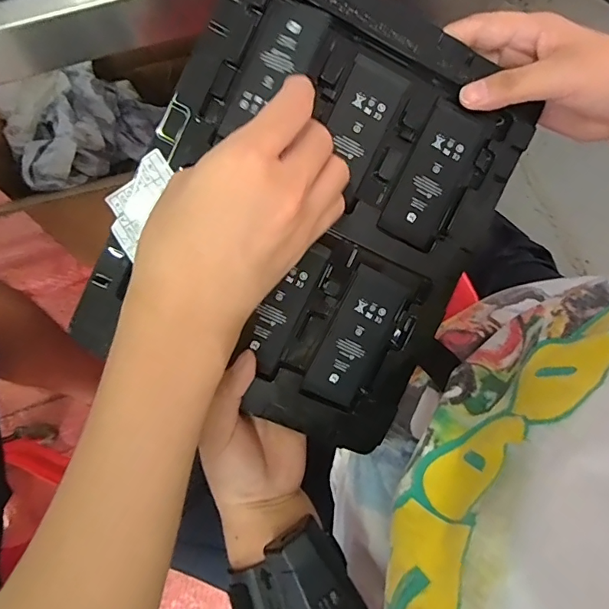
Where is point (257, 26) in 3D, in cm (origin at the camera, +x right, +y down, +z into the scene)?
(-2.9, -17.1, 27.5)

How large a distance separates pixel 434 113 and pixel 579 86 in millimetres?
83

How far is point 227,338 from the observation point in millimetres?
230

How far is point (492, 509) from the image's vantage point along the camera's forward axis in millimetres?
199

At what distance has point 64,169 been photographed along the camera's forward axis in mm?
737

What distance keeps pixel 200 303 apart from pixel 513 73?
23.2cm

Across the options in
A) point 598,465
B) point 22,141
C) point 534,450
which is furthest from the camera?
point 22,141

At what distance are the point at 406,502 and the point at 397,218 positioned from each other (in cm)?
17.0

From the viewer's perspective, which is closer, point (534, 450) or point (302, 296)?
point (534, 450)

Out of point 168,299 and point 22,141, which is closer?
point 168,299

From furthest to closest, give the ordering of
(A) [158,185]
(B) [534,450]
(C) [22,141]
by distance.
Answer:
1. (C) [22,141]
2. (A) [158,185]
3. (B) [534,450]

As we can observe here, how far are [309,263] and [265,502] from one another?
6.10 inches

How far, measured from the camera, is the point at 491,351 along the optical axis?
0.315 m

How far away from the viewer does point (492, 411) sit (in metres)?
0.276

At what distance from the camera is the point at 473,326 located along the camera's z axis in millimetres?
361

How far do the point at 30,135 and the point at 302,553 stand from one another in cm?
82.6

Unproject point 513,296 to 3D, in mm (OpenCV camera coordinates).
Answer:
(166, -7, 372)

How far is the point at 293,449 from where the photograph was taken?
324 millimetres

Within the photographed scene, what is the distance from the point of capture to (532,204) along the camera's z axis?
1113 mm

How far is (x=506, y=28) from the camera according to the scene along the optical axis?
28.2 centimetres

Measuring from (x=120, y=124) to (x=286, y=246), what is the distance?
70.4 centimetres

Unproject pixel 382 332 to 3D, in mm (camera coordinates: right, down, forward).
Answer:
(54, 18, 324)

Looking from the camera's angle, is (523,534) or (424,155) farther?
(424,155)
